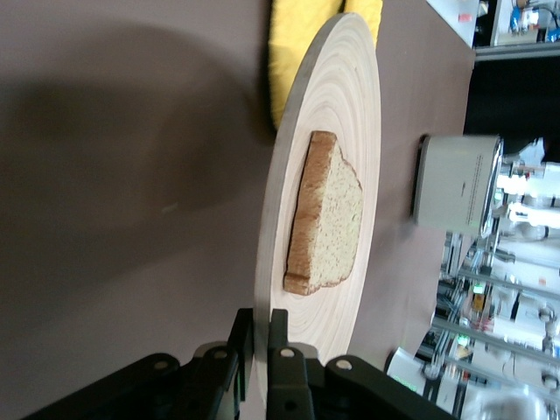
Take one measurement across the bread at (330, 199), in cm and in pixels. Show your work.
Real span ~ 8.9 cm
Edges: (315, 291), (339, 147)
Apparent span = sqrt((339 - 315)**2 + (291 - 147)**2) = 146 px
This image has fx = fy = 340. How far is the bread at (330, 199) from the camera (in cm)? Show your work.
Distance = focal length * real span / apparent span = 340 * 8.9 / 146 = 20.7 cm
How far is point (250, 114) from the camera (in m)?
0.339
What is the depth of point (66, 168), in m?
0.209
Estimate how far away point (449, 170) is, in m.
0.849
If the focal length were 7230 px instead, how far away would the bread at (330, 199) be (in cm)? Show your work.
Distance = focal length * real span / apparent span = 7230 * 8.9 / 146 = 440.7 cm
